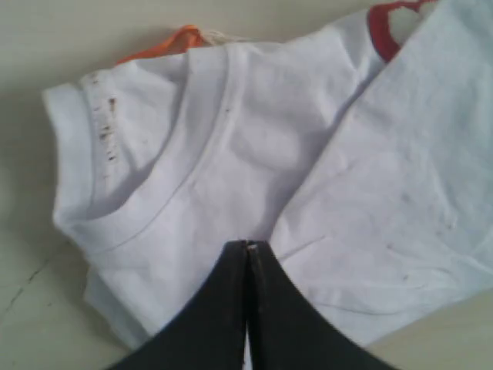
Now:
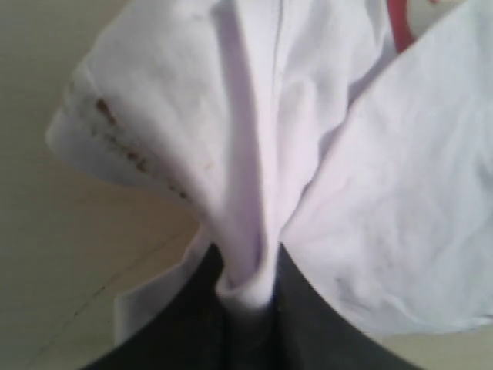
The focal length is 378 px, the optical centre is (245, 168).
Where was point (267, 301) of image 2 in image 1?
moved
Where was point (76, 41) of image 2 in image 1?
out of view
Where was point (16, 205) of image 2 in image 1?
out of view
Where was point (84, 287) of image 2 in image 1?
[19, 272]
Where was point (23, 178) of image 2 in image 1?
out of view
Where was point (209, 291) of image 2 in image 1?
on the gripper
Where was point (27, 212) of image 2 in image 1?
out of view
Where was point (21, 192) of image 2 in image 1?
out of view
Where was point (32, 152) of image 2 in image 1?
out of view
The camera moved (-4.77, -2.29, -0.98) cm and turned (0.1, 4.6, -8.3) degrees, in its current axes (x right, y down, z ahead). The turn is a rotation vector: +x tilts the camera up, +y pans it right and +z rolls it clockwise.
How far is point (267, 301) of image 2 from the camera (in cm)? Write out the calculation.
In image 1: it moved, so can't triangulate
Depth ≈ 9.1 cm
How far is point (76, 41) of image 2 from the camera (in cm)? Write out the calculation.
In image 1: out of view, so can't triangulate
Depth ≈ 16.0 cm
